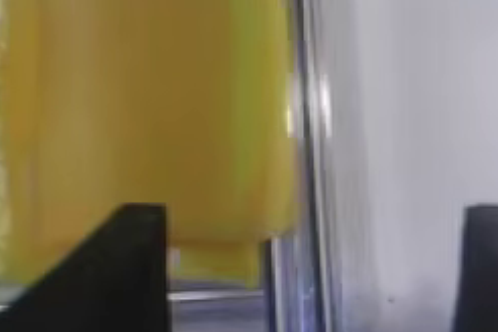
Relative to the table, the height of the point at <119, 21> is 42mm.
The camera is 224mm above the table.
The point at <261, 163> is 71mm above the table.
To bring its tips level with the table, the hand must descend 105mm.
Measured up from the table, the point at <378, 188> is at 0mm.
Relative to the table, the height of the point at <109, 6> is 40mm.
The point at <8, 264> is 34mm above the table.
